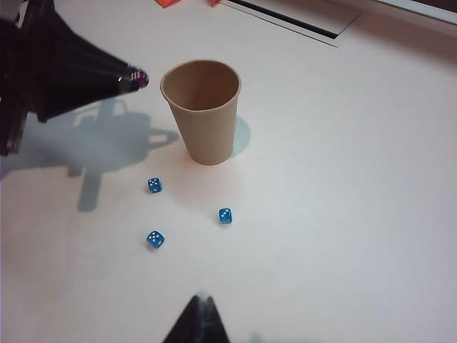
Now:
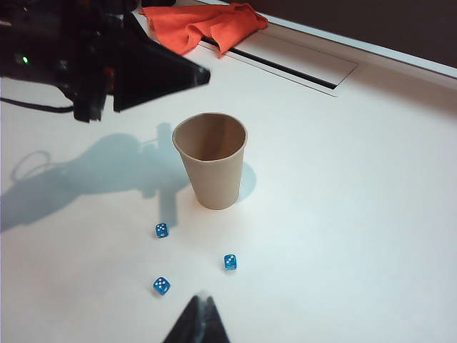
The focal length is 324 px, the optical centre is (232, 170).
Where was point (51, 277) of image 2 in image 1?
[42, 233]
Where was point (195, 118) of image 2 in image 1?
[184, 66]
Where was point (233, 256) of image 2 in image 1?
[228, 210]
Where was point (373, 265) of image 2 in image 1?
[370, 217]
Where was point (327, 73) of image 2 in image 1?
[327, 22]
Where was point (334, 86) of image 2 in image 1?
[335, 35]
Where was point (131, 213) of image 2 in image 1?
[121, 168]
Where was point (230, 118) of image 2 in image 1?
[223, 66]
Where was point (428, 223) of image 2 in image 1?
[428, 175]
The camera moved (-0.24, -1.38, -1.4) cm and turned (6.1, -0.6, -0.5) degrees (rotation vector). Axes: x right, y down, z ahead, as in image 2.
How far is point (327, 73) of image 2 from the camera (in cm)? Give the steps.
Same point in image 1: (327, 22)
Lens distortion: small
Corrected for the turn = (327, 22) rotated by (-6.1, 0.6, 0.5) degrees = (328, 62)
Shift in y = 62 − 73 = -11 px
Pixels from centre = 62 − 170 = -108 px
Depth = (focal length × move down − pixels from centre × move ahead) / shift = (324 × (-1.38) − (-108) × (-1.4)) / (-11) = (-447.12 − 151.2) / (-11) = -598.32 / (-11) = 54.4 cm
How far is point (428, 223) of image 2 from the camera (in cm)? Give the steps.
Same point in image 1: (428, 175)
Lens distortion: small
Corrected for the turn = (428, 175) rotated by (-6.1, 0.6, 0.5) degrees = (434, 212)
Shift in y = 212 − 223 = -11 px
Pixels from centre = 212 − 170 = 42 px
Depth = (focal length × move down − pixels from centre × move ahead) / shift = (324 × (-1.38) − 42 × (-1.4)) / (-11) = (-447.12 − (-58.8)) / (-11) = -388.32 / (-11) = 35.3 cm
